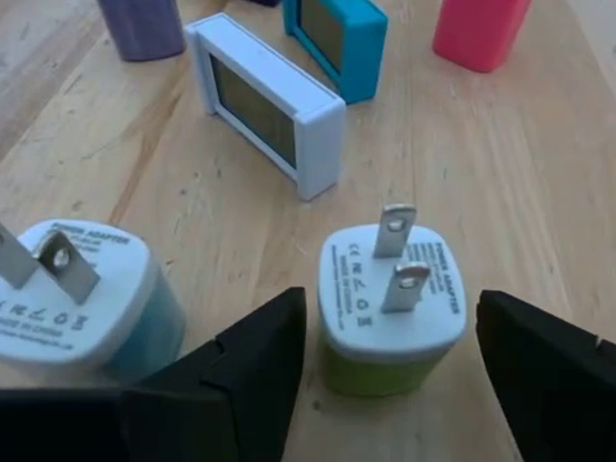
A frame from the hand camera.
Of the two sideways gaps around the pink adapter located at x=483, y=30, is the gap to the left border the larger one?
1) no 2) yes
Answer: 2
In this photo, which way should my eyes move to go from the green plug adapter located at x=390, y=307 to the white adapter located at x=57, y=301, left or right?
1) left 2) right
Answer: 1
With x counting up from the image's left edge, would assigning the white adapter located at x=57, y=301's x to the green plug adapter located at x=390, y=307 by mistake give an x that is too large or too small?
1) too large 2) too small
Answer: 2
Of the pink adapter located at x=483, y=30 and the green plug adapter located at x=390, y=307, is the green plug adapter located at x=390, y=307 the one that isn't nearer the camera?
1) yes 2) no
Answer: 2
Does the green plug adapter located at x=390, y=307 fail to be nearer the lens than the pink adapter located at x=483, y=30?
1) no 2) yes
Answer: 1
